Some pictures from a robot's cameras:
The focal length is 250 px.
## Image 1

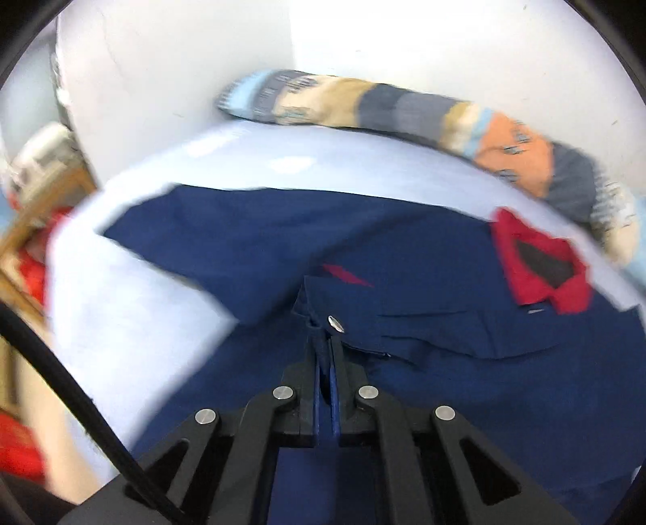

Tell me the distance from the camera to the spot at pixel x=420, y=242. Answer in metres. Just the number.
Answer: 0.253
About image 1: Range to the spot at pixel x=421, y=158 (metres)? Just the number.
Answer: 0.438
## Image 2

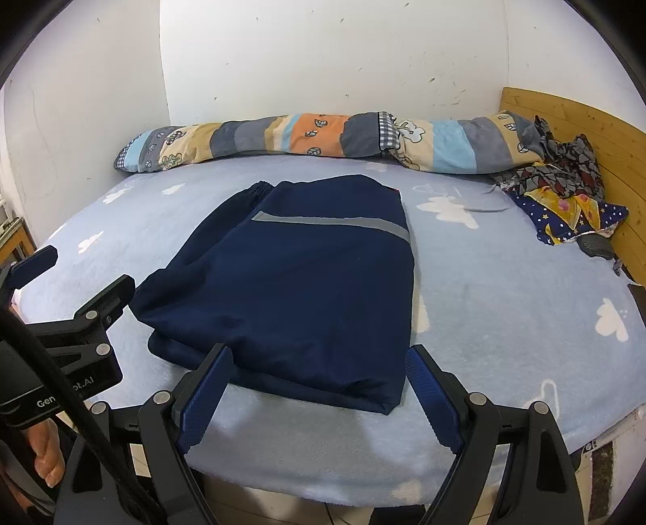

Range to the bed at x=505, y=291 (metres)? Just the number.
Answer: 0.275
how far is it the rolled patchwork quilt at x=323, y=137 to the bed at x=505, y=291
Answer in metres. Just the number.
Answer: 0.654
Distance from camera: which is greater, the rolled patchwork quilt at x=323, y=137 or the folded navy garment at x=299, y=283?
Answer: rolled patchwork quilt
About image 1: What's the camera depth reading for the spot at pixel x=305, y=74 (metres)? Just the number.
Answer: 0.622
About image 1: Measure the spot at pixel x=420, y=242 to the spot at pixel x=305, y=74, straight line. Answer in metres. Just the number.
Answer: 0.742
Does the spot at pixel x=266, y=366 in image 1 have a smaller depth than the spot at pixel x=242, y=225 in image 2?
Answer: Yes
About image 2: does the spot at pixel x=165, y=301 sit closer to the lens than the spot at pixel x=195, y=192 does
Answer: Yes
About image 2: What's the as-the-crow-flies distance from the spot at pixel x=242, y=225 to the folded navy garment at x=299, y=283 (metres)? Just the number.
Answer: 0.133
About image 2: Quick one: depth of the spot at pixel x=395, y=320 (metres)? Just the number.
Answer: 0.222
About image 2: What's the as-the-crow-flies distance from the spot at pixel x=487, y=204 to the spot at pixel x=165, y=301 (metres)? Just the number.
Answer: 0.647
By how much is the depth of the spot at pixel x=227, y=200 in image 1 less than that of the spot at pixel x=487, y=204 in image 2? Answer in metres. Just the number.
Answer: 0.121
